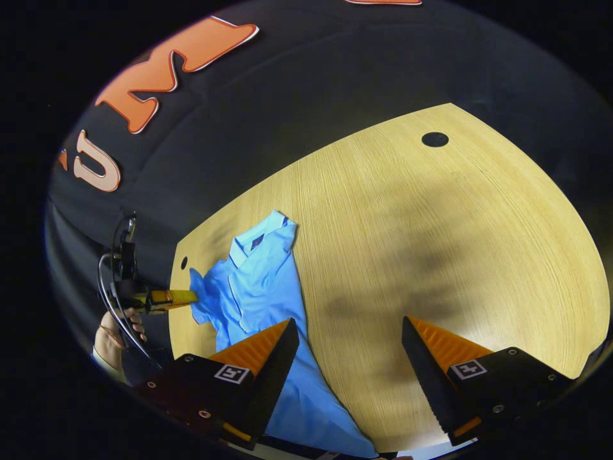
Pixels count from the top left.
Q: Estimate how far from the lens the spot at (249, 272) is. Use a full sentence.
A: The spot at (249, 272) is at a depth of 0.387 meters.
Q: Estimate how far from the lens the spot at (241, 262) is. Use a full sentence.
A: The spot at (241, 262) is at a depth of 0.423 meters.
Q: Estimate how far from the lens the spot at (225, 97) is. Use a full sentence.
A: The spot at (225, 97) is at a depth of 0.298 meters.
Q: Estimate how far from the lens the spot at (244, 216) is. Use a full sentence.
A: The spot at (244, 216) is at a depth of 0.529 meters.
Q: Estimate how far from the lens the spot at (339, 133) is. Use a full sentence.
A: The spot at (339, 133) is at a depth of 0.445 meters.
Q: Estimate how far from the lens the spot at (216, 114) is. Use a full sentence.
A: The spot at (216, 114) is at a depth of 0.331 meters.
